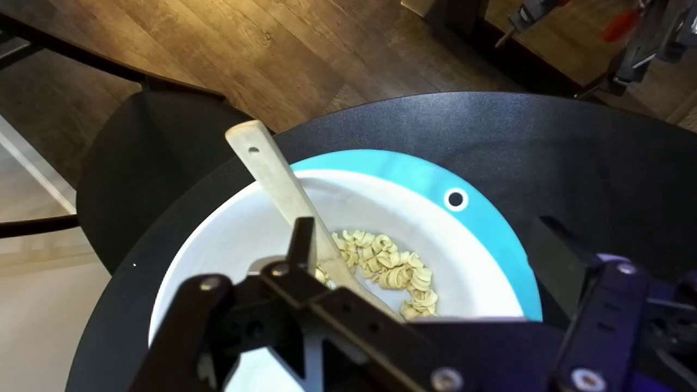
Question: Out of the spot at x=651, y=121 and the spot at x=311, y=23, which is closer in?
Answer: The spot at x=651, y=121.

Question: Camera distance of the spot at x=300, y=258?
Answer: 12.6cm.

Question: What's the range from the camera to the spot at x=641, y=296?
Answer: 9.7cm.

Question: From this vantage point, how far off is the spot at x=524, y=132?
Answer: 40.3cm.

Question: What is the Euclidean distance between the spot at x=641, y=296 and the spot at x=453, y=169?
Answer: 32.9cm.

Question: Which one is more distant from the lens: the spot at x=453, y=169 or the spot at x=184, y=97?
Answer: The spot at x=184, y=97.

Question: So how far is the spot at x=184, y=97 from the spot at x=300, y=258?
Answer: 76.0cm.

